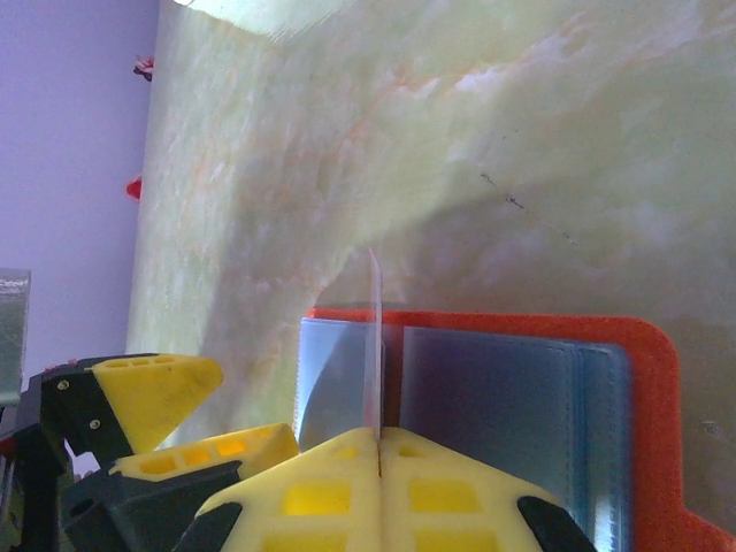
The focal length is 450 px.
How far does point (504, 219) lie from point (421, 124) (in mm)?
50

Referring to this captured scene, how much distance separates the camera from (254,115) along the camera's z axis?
271 millimetres

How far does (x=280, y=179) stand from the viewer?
0.768 ft

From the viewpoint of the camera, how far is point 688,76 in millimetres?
88

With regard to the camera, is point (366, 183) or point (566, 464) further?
point (366, 183)

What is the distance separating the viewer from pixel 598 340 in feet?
0.313

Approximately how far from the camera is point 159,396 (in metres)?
0.241

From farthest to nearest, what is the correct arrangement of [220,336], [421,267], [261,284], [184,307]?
[184,307] > [220,336] > [261,284] > [421,267]

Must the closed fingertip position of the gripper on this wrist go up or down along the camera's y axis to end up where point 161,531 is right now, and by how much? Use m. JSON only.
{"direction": "down", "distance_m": 0.036}

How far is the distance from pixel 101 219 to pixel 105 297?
0.355ft

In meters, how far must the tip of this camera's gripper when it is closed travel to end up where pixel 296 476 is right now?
0.026

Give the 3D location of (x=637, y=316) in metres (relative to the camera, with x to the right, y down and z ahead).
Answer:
(0.055, 0.008, 0.091)

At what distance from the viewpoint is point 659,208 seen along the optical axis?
9.0 cm

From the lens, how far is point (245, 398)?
246 mm

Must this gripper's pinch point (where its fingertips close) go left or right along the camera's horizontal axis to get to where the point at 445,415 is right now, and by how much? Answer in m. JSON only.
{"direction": "right", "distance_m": 0.019}

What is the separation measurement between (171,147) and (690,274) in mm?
456

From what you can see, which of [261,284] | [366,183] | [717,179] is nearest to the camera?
[717,179]

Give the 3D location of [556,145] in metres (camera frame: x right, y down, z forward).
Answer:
(0.045, -0.032, 0.109)

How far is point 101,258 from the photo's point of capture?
613mm

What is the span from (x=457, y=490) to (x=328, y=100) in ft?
0.577

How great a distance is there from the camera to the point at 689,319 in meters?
0.084

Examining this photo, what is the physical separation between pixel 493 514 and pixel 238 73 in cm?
31.3

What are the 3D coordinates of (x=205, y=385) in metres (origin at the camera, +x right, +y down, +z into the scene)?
(-0.094, 0.062, 0.254)

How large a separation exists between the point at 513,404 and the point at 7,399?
0.158m

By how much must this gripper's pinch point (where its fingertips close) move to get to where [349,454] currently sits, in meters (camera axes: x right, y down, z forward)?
(-0.006, -0.005, -0.014)

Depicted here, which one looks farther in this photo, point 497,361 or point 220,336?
point 220,336
